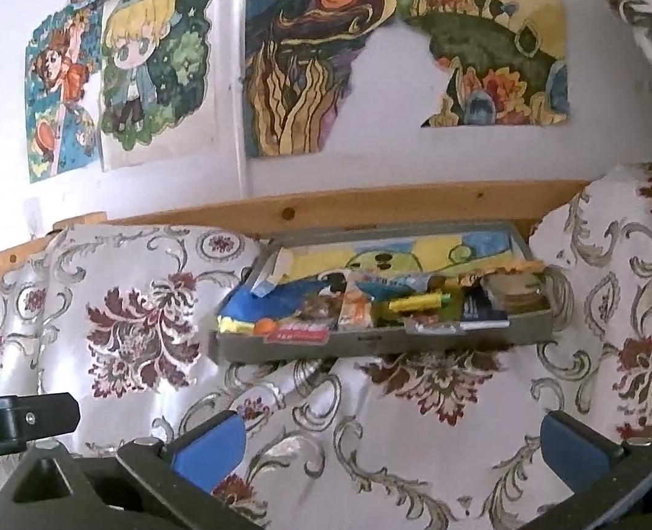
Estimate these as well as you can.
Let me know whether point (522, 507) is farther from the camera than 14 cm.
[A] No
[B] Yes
B
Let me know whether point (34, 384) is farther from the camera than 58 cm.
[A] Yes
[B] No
B
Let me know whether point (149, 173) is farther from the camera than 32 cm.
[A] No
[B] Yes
B
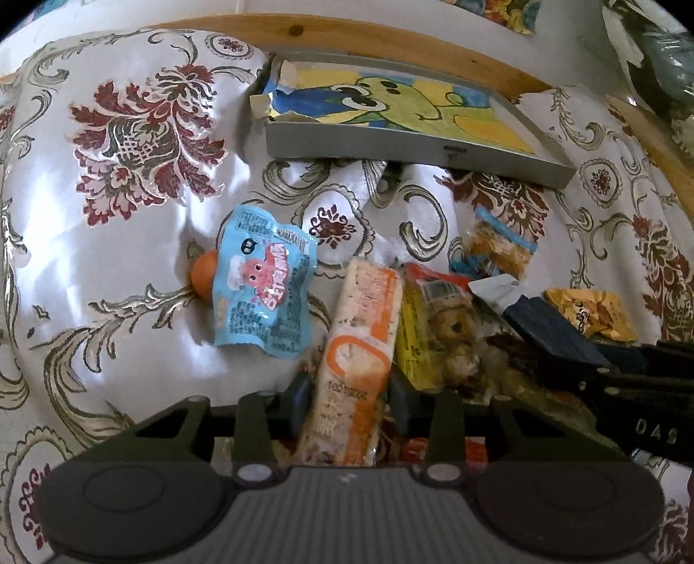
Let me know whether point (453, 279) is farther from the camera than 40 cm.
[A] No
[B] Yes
A
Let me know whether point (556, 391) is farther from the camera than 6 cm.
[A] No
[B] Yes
B
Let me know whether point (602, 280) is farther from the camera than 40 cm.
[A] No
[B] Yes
A
